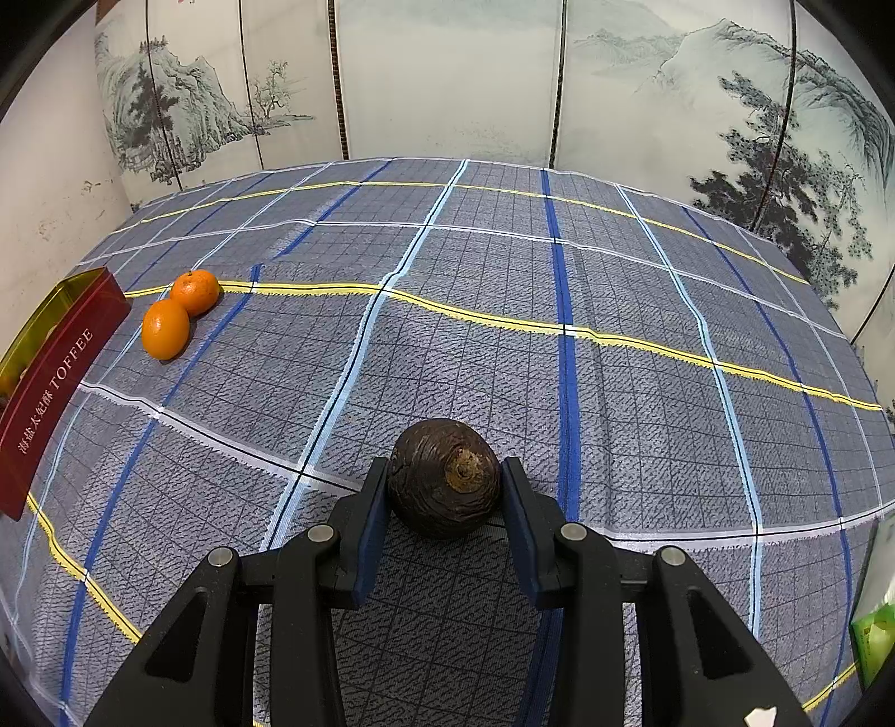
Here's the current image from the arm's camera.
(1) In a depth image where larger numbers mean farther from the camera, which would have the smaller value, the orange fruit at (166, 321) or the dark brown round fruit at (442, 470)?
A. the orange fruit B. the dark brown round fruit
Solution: B. the dark brown round fruit
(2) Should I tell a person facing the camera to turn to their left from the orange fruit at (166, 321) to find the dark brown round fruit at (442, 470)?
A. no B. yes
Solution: B. yes
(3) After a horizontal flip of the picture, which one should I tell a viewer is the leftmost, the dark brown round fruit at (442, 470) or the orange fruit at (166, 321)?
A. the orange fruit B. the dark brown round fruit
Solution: B. the dark brown round fruit
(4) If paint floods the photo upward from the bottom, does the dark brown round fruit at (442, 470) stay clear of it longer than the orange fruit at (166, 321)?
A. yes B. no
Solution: B. no
